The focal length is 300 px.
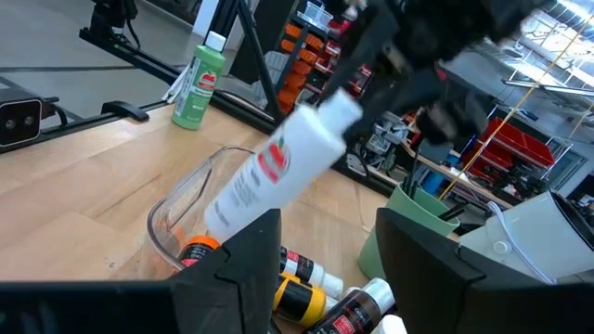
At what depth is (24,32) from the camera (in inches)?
99.14

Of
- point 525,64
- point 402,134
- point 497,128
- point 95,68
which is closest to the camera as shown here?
point 402,134

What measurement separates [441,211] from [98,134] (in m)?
0.44

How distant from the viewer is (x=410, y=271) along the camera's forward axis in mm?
80

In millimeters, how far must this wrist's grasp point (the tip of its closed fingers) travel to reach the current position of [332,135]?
113

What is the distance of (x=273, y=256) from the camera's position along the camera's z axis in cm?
8.8

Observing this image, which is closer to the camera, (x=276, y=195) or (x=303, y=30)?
(x=276, y=195)

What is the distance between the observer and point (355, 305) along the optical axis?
0.804 ft

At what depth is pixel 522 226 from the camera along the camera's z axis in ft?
1.30

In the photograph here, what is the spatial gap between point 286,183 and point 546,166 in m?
4.24

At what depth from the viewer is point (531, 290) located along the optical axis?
0.143 ft

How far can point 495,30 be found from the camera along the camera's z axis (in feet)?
0.68

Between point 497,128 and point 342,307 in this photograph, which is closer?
point 342,307

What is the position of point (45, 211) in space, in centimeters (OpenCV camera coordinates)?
(-21.3, 3.5, 25.1)

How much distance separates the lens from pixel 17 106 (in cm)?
27.3

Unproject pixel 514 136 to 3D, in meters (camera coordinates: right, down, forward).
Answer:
(2.510, -0.376, 3.484)

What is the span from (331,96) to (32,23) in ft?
12.40

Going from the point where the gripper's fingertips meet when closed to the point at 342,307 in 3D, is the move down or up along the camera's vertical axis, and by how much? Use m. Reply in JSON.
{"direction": "down", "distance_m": 0.094}

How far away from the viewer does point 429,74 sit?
229mm

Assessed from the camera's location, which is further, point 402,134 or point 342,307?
point 402,134

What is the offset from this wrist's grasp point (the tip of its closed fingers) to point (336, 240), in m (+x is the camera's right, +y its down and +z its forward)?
(0.043, 0.084, 0.324)

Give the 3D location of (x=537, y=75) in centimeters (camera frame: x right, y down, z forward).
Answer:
(287.1, -112.5, 359.4)

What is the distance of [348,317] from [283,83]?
2.33 m

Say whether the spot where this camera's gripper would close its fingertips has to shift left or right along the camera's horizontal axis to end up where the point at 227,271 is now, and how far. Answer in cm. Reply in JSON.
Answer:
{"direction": "left", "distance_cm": 2.5}

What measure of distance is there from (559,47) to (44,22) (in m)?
5.50

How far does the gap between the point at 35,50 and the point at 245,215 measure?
308.2cm

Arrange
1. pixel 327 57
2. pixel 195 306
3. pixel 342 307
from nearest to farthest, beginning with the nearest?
pixel 195 306 → pixel 342 307 → pixel 327 57
